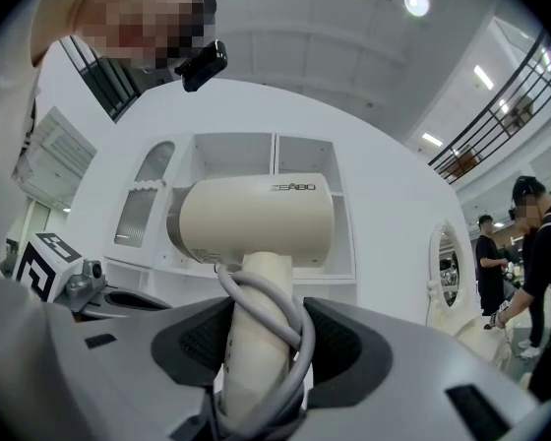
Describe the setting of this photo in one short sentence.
It is a bright indoor space with white walls, white furniture and a railed upper level.
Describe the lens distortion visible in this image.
Strong wide-angle, fisheye-like distortion
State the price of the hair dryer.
Can't tell from the photo
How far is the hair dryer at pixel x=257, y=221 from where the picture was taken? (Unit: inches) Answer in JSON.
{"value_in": 4.0}
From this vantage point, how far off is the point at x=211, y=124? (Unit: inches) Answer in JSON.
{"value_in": 37.5}
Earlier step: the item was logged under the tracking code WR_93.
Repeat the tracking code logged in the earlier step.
WR_93
